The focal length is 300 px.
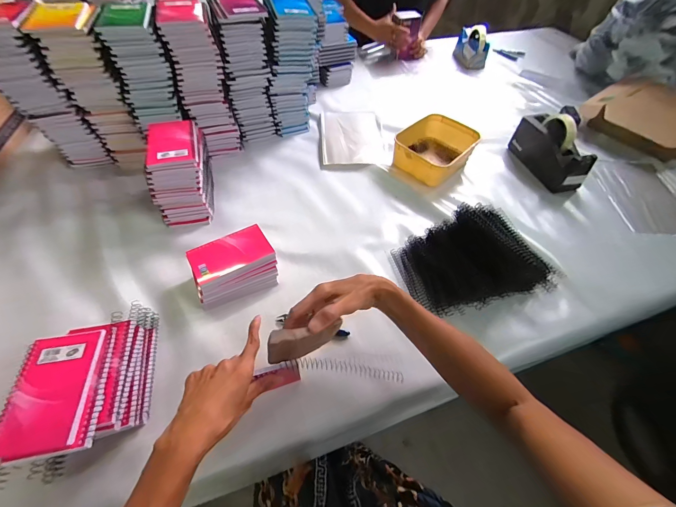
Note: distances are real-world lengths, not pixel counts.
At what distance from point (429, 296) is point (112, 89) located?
748 mm

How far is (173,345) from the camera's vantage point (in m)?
0.470

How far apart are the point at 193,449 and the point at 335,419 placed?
0.778 ft

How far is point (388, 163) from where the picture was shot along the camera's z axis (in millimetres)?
787

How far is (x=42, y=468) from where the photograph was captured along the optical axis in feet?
1.149

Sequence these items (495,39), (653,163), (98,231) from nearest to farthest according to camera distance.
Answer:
(98,231) < (653,163) < (495,39)

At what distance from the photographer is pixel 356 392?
1.497 ft

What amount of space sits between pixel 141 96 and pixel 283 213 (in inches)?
15.00

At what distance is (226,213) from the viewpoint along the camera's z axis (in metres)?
0.660

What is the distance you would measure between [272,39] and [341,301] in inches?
24.42

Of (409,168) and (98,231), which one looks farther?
(409,168)

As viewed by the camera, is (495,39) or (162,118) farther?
(495,39)

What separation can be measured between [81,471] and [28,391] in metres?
0.115

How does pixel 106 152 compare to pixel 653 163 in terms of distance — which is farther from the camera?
pixel 653 163

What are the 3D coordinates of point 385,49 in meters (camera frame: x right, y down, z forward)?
(0.194, -0.829, 1.236)

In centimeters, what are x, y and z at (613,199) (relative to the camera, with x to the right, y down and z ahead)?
(68.2, -13.3, 75.1)

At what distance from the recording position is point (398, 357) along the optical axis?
477mm

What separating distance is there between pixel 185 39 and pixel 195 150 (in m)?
0.230

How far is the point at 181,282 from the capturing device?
0.558 m

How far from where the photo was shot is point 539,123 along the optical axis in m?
0.764

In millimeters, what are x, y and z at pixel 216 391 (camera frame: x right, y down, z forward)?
(-133, 151, 332)

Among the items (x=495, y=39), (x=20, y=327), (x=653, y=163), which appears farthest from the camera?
(x=495, y=39)

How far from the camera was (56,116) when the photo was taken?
63.9cm
